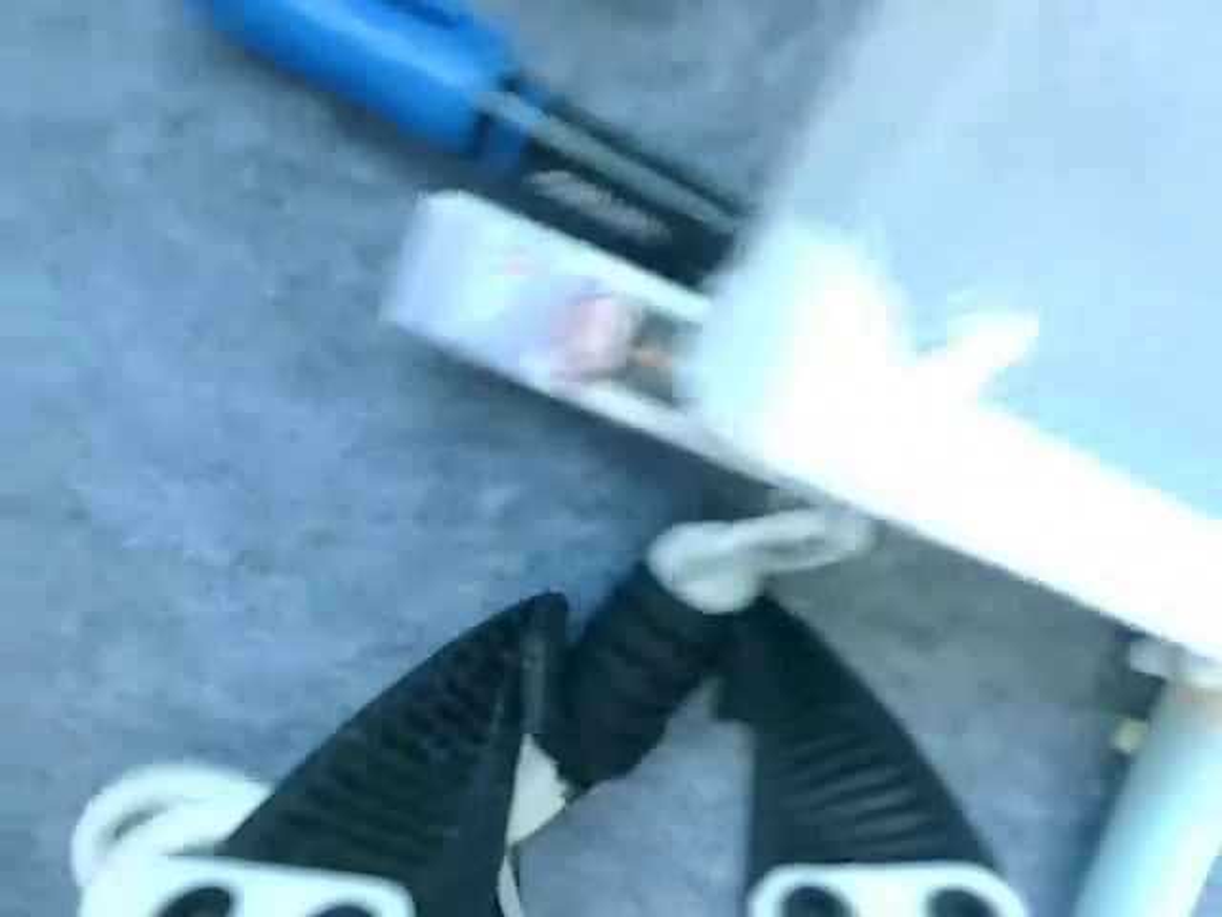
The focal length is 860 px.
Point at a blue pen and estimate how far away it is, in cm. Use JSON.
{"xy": [426, 65], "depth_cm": 9.0}
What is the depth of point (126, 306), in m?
0.111
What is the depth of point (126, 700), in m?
0.129
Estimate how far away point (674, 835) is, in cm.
12.7
